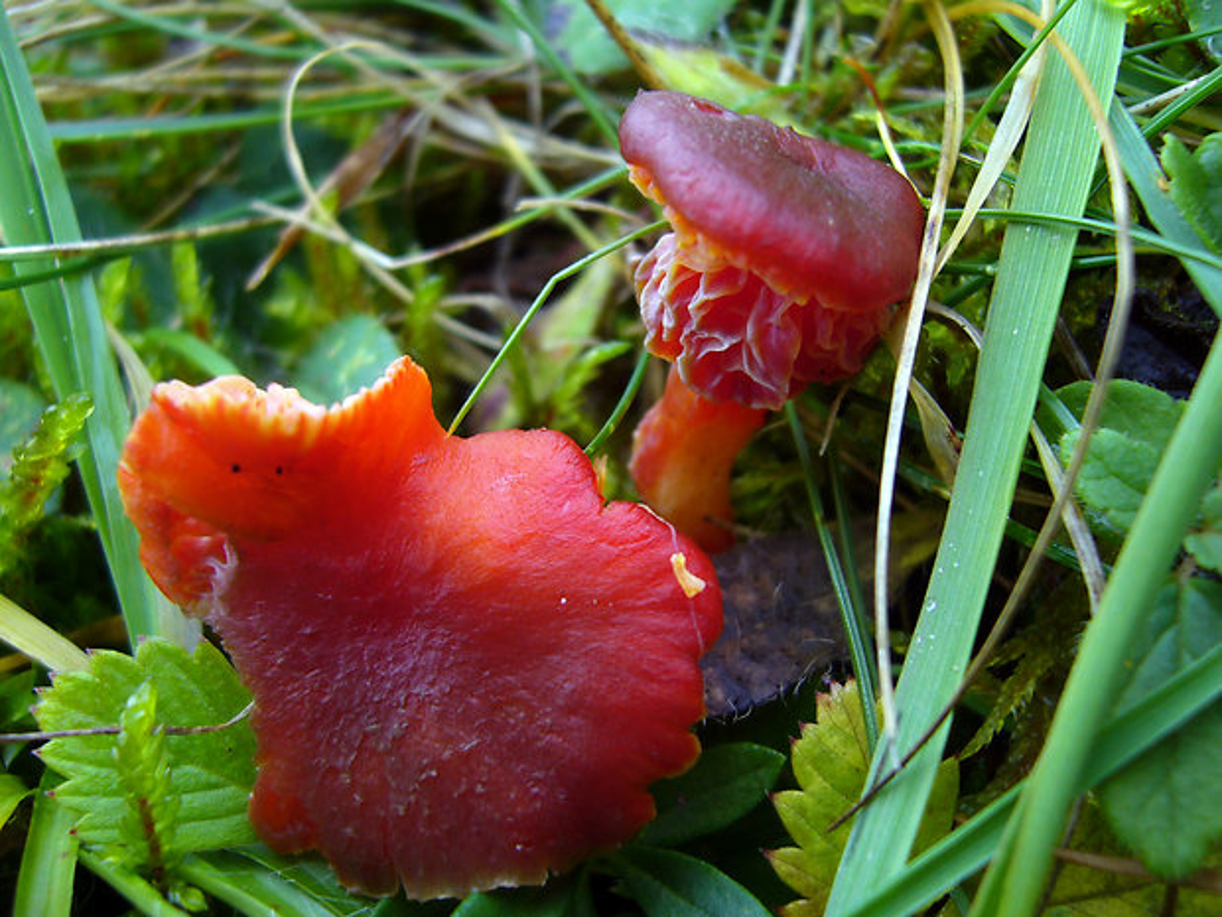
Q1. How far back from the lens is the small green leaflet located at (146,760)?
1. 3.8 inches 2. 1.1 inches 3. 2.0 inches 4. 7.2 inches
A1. 1. 3.8 inches

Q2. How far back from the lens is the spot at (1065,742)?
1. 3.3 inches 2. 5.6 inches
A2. 1. 3.3 inches

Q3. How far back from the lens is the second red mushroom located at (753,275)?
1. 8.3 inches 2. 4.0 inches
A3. 2. 4.0 inches

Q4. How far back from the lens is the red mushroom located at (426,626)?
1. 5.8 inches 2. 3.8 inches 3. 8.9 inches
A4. 2. 3.8 inches

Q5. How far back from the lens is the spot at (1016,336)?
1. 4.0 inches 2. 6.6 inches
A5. 1. 4.0 inches

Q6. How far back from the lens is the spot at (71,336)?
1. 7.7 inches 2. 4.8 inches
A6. 2. 4.8 inches

